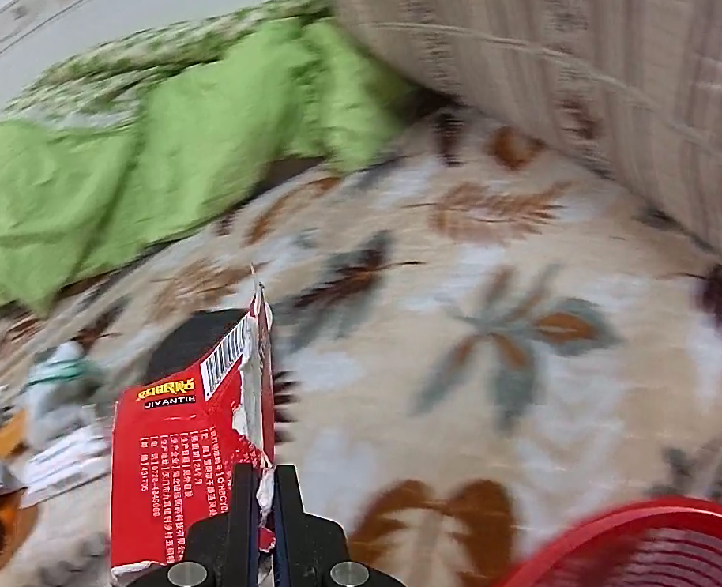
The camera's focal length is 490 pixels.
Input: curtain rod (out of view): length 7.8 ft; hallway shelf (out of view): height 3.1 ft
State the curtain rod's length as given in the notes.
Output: 7.8 ft
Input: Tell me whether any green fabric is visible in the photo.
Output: Yes, there is.
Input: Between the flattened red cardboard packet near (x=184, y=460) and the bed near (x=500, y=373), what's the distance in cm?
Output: Approximately 23.8 cm
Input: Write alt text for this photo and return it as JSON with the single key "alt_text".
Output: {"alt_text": "A black gripper holds a torn red cardboard packet above a leaf-patterned cover, with bright green fabric behind."}
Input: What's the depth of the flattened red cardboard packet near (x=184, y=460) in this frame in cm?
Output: Approximately 13.0 cm
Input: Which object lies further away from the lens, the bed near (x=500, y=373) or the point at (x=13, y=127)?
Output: The point at (x=13, y=127)
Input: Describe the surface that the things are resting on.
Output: They are on a soft beige cover printed with brown and grey-green leaves.
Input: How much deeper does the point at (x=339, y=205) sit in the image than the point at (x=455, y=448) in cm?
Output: Approximately 32.5 cm
